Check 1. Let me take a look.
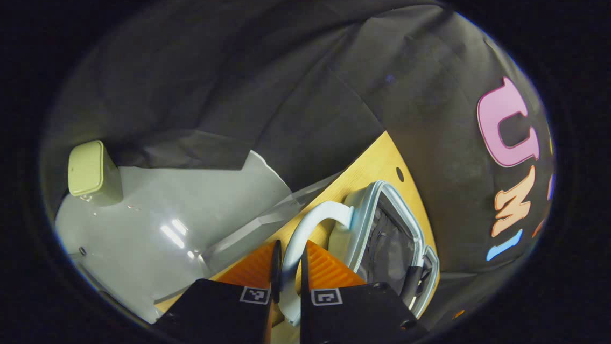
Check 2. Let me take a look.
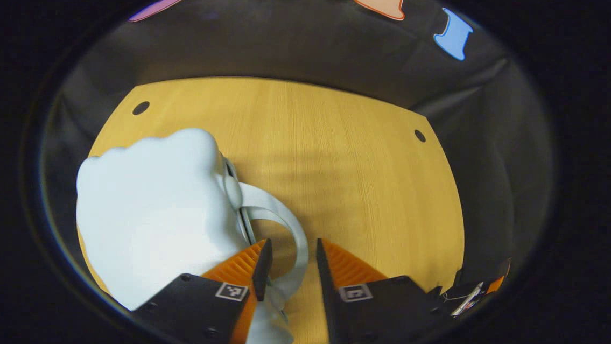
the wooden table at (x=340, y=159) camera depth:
33.0 centimetres
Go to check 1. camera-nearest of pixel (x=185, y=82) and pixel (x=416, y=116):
pixel (x=185, y=82)
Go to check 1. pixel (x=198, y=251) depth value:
61.8 centimetres
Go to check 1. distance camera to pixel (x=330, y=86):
58.4 centimetres
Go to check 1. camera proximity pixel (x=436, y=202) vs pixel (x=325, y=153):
pixel (x=436, y=202)
